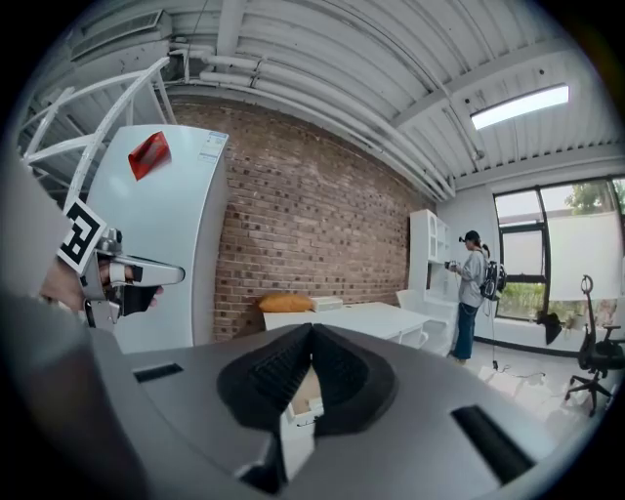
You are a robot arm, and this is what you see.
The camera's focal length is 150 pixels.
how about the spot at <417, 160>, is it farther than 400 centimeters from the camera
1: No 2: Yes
1
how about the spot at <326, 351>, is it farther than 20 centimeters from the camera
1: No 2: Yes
1
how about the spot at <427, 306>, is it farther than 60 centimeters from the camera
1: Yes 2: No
1
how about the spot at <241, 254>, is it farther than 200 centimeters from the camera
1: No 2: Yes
1
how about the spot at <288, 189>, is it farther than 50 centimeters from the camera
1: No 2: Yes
2
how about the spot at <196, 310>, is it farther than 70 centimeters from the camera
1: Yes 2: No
2
